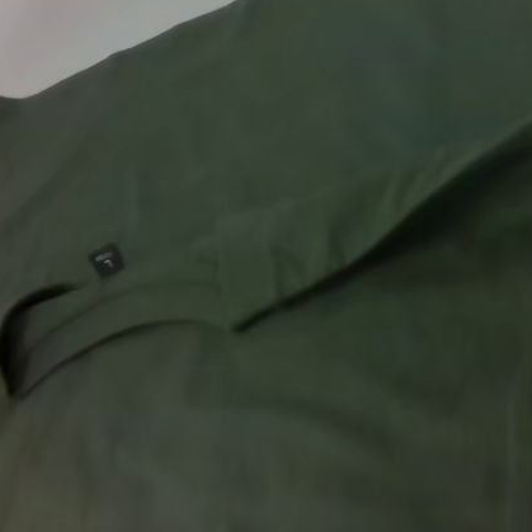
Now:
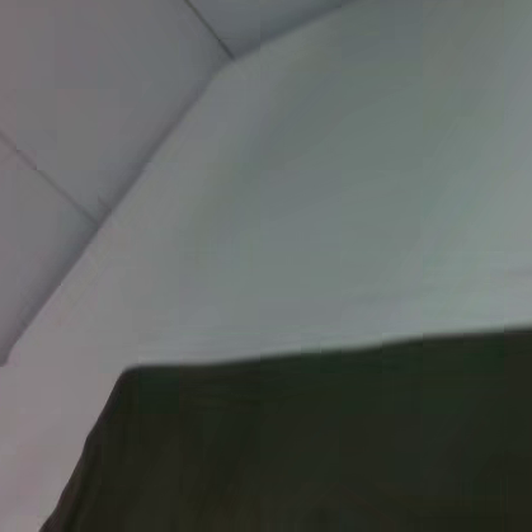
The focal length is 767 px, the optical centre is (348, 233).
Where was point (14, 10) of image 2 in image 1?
out of view
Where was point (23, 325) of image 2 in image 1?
out of view
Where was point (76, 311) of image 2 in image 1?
out of view
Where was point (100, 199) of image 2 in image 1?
out of view
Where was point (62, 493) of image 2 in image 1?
out of view
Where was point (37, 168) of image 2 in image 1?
out of view
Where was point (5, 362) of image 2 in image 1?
out of view
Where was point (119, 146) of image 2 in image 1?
out of view
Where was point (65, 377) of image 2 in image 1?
out of view
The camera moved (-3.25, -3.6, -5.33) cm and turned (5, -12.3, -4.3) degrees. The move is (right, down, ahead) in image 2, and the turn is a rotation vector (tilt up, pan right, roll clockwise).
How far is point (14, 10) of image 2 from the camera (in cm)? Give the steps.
Same point in image 1: out of view, so can't triangulate
Estimated depth ≈ 98.9 cm
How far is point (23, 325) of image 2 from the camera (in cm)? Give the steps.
Same point in image 1: out of view, so can't triangulate
Estimated depth ≈ 96.3 cm
